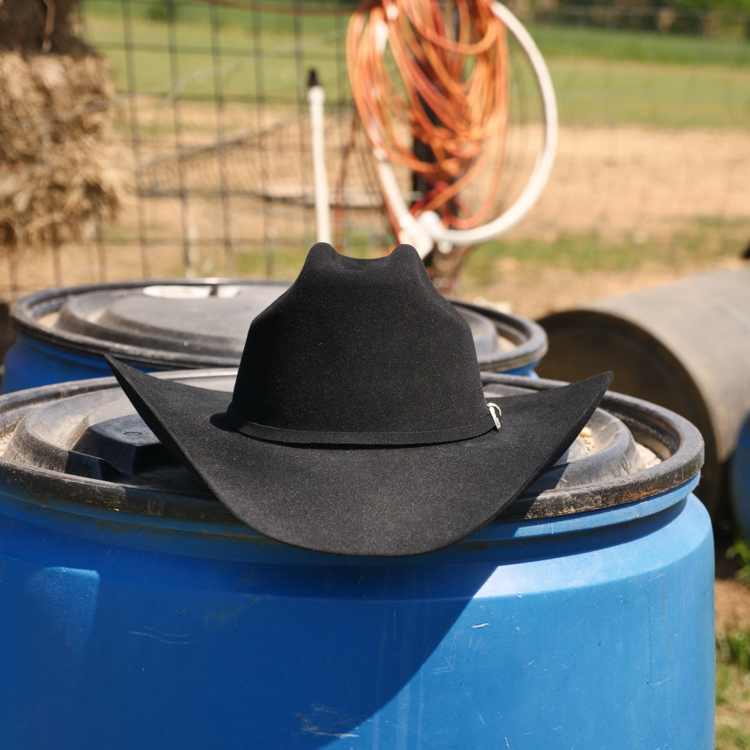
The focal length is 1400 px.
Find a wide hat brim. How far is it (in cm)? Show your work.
Position in the image: (362, 473)
Edges: (156, 435), (553, 462)
Apparent size = √((553 - 156)² + (462 - 435)²) = 398 px
Physical size ≈ 28.5 cm
Distance = focal length × physical size / apparent size = 1400 × 28.5 / 398 = 100.3 cm
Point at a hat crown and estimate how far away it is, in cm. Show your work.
Position in the image: (360, 353)
Edges: (243, 353), (473, 353)
Apparent size = 473 - 243 = 230 px
Physical size ≈ 17.3 cm
Distance = focal length × physical size / apparent size = 1400 × 17.3 / 230 = 105.3 cm
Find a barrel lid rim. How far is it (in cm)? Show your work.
Position in the image: (189, 359)
Edges: (9, 314), (545, 340)
Apparent size = √((545 - 9)² + (340 - 314)²) = 537 px
Physical size ≈ 55.9 cm
Distance = focal length × physical size / apparent size = 1400 × 55.9 / 537 = 145.7 cm
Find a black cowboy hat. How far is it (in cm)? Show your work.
Position in the image: (362, 415)
Edges: (126, 393), (579, 430)
Apparent size = √((579 - 126)² + (430 - 393)²) = 455 px
Physical size ≈ 34.0 cm
Distance = focal length × physical size / apparent size = 1400 × 34.0 / 455 = 104.6 cm
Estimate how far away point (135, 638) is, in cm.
100.5
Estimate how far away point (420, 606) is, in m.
0.993
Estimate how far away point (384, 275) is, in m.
1.073
